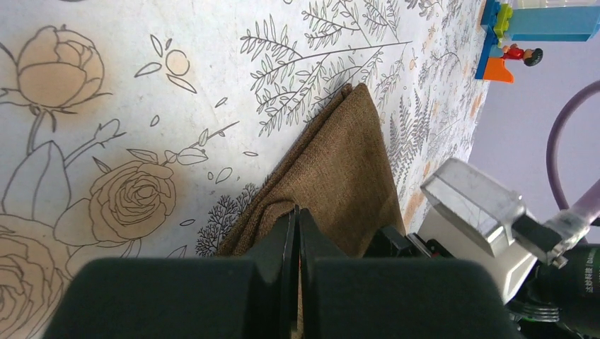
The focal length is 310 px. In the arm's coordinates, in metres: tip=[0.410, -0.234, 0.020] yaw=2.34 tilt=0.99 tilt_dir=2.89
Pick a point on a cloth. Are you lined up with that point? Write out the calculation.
Cloth: pixel (332, 178)
Where the gripper would land, going straight down: (282, 205)
Error right in the picture ≈ 0.030 m
Error up in the picture ≈ 0.006 m
Picture right, in the arm's axes = (cos(yaw), sin(yaw)) = (cos(2.34), sin(2.34)) = (-0.696, 0.718)
Picture up, in the arm's axes = (-sin(yaw), cos(yaw)) = (-0.718, -0.696)
Move = error right × picture right + error up × picture up = 0.030 × (-0.696, 0.718) + 0.006 × (-0.718, -0.696) = (-0.025, 0.017) m
New position = tip + move = (0.410, -0.234) + (-0.025, 0.017) = (0.385, -0.217) m
Length of the move = √((-0.025)² + 0.017²) = 0.030 m
Lined up (within 0.02 m)? 0.030 ≥ 0.02, so no
